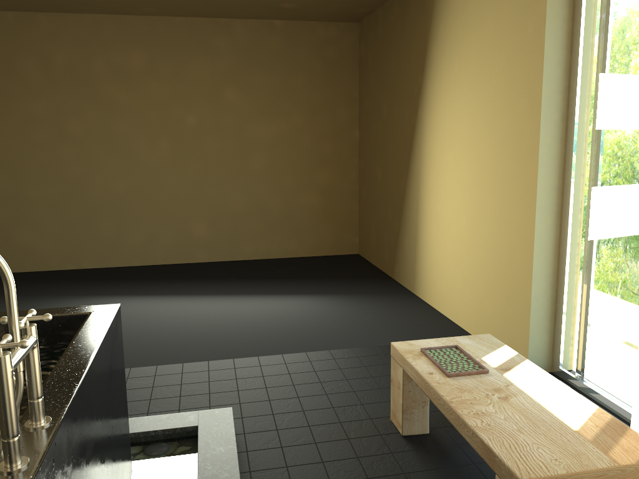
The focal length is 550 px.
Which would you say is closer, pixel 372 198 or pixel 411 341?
pixel 411 341

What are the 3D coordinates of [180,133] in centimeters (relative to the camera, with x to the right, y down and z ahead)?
(-152, -106, 603)

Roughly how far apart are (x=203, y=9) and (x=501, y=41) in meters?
3.33

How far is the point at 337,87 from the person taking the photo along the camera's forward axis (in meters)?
6.30

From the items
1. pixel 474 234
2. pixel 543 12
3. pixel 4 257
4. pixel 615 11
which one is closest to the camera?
pixel 615 11

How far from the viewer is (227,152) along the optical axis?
616cm

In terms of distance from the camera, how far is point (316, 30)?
6.15 meters

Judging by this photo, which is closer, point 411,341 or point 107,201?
point 411,341

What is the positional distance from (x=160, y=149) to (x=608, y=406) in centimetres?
486

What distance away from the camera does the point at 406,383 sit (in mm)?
2518

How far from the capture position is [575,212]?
3.00 meters

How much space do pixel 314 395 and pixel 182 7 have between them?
4.14 metres

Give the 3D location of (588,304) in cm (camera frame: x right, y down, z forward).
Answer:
(142, 39, 293)

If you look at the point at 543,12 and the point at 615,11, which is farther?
the point at 543,12

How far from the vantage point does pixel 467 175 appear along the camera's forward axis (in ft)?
12.6

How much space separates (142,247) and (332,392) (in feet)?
12.4

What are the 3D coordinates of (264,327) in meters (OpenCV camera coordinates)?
(-0.40, 0.71, 4.07)

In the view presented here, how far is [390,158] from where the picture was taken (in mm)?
5390

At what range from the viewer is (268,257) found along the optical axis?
21.1 feet

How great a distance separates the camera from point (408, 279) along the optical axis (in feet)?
16.6

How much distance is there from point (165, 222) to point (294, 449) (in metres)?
4.15

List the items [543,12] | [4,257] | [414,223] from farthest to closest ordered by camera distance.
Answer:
1. [4,257]
2. [414,223]
3. [543,12]

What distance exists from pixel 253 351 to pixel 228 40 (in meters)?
3.74
